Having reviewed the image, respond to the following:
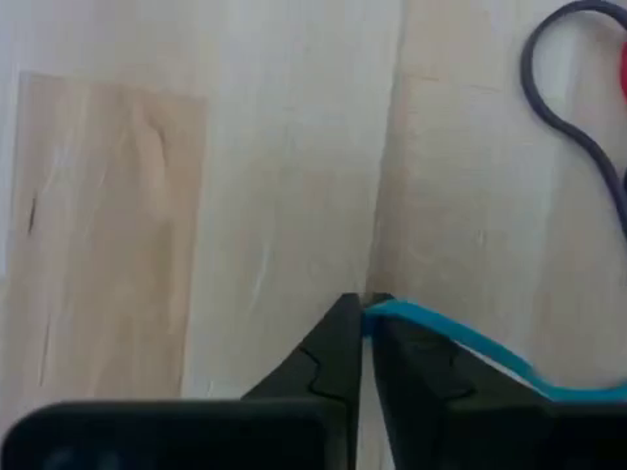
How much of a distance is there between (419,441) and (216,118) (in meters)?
0.072

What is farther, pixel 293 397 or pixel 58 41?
pixel 58 41

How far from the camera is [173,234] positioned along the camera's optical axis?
0.091 m

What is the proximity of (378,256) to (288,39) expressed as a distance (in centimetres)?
4.9

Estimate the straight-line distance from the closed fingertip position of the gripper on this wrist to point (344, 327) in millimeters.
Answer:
26

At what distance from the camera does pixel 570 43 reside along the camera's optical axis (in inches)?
3.51

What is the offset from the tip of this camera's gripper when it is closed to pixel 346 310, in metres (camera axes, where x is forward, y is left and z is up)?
(-0.015, 0.006, 0.003)

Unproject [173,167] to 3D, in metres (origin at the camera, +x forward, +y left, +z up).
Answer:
(0.090, 0.029, 0.014)

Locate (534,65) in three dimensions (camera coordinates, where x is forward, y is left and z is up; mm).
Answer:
(89, -48, 37)

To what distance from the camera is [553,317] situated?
97 mm

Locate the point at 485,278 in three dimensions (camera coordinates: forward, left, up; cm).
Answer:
(9.5, -3.9, -1.0)

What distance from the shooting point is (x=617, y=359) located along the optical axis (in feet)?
0.323

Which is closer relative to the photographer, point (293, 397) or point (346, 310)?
point (293, 397)

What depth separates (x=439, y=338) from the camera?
3.10 inches

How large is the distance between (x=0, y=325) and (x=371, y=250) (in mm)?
82

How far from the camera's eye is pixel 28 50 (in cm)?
8.6

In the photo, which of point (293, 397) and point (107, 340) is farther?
point (107, 340)

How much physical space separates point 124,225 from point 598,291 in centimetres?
10.8

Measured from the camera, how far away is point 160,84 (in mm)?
87

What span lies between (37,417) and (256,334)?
60 millimetres

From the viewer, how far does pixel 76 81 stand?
87 millimetres

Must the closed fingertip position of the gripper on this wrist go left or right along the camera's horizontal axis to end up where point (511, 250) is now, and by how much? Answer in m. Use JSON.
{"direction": "right", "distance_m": 0.031}

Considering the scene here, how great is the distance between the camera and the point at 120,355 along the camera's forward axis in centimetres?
9.5
